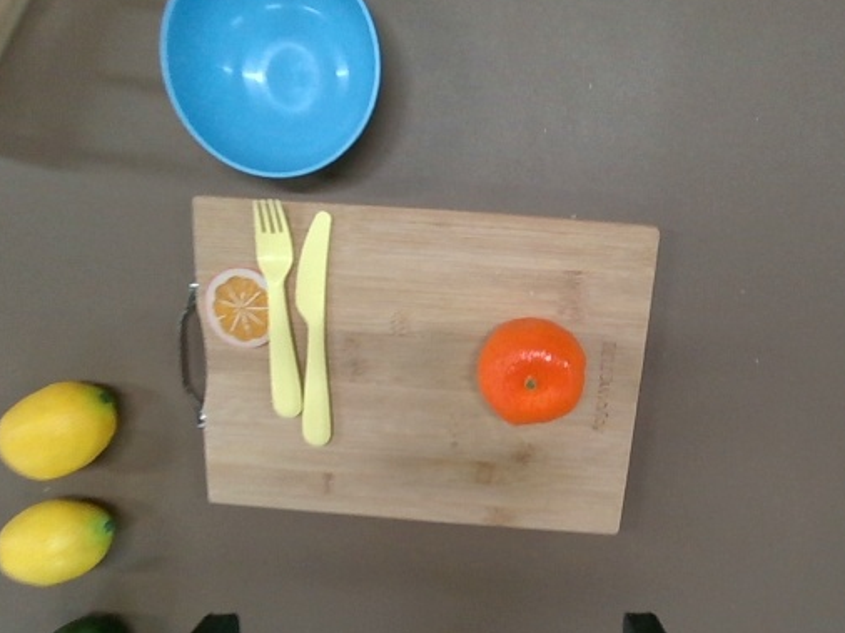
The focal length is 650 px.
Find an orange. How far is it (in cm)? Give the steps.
Position in the image: (530, 366)
Edges: (478, 370), (585, 370)
Span in pixels = 585 - 478 = 107 px
Real span ~ 7.0 cm
Distance = focal length * real span / span in pixels = 650 * 7.0 / 107 = 42.5 cm
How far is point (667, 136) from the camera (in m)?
0.444
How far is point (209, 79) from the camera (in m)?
0.416
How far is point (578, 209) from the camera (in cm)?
45.8
